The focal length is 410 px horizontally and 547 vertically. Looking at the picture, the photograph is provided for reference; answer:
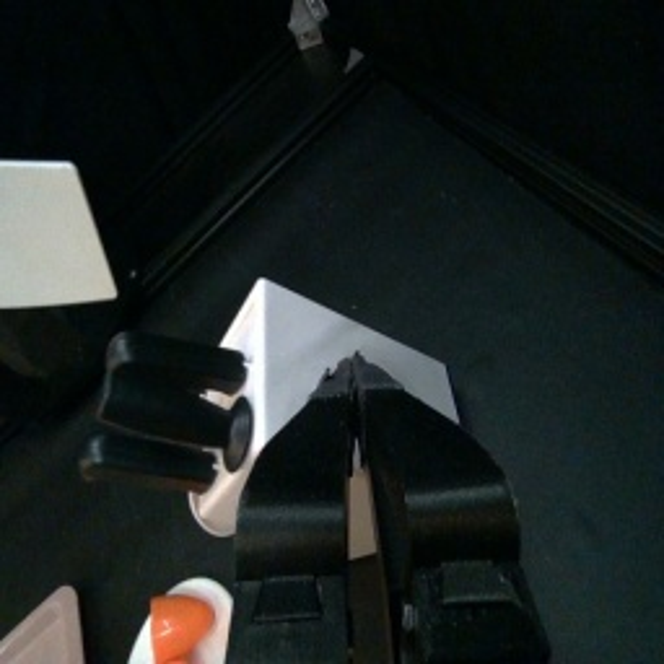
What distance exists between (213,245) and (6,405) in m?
0.263

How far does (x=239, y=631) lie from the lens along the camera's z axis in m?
0.067

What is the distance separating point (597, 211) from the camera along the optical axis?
11.69 inches

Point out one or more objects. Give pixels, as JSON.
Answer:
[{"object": "holder", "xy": [361, 351]}]

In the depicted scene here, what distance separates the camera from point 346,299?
370 millimetres

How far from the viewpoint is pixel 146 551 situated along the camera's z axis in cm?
34.6

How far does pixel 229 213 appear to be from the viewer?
49.2 centimetres

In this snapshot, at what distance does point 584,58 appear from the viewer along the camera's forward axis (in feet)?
0.878

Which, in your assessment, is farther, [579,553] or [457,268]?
[457,268]

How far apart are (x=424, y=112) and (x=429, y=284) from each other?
0.587 feet

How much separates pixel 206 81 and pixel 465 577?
65.6cm

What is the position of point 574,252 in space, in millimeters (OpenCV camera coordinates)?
(180, -43, 302)

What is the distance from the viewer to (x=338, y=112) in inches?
19.24

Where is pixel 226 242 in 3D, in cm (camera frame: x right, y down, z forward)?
(-12.7, -7.7, 48.2)

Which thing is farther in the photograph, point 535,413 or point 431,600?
point 535,413

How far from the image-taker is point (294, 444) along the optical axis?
0.090 meters

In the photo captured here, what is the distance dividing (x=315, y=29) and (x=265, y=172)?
0.208m

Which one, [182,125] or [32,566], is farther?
[182,125]
